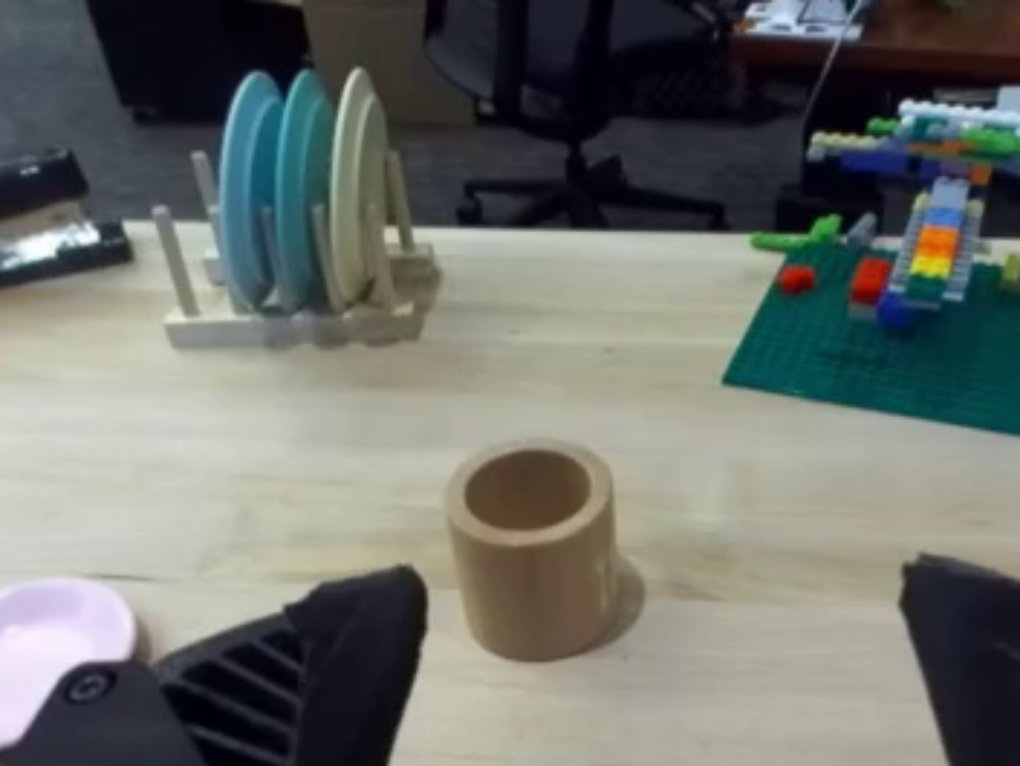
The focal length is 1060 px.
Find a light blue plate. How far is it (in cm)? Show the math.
Location: (307, 134)
Endpoints: (293, 308), (311, 71)
Size in the image = √((311 - 293)² + (308 - 71)²) = 238 px
Actual size ≈ 11.2 cm
Distance from the camera = focal length × actual size / size in the image = 1060 × 11.2 / 238 = 49.9 cm
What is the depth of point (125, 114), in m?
3.28
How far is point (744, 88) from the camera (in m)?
3.22
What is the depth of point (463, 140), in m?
3.08
